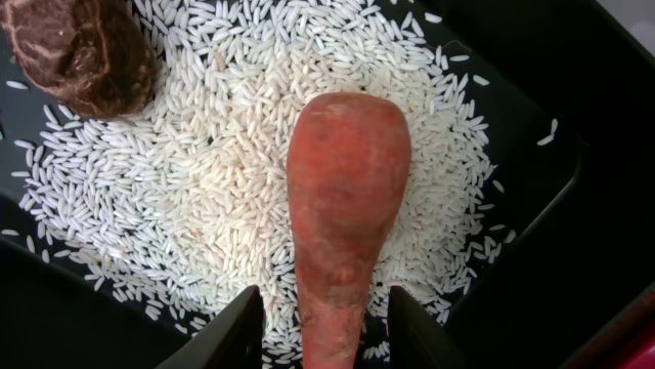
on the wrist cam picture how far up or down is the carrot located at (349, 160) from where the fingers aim Up 3.7 centimetres.
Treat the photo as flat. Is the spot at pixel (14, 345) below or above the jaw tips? Below.
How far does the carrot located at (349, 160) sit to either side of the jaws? Right 0.7 centimetres.
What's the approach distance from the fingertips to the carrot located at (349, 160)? About 1.7 centimetres.
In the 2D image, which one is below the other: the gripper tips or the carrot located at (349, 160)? The gripper tips.
